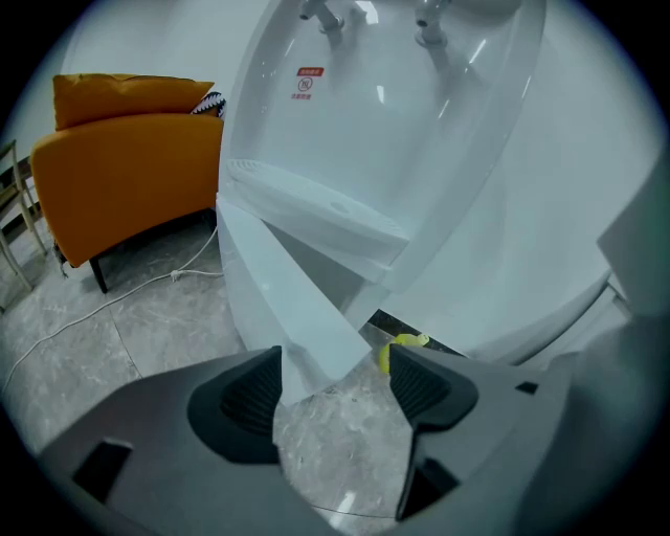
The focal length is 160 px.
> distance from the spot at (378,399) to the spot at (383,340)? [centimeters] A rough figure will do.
22 cm
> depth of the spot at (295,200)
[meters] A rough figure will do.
0.12 m
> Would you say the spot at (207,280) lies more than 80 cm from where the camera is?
no
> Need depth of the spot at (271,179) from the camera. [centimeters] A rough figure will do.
13 cm
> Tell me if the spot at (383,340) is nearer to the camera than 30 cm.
no
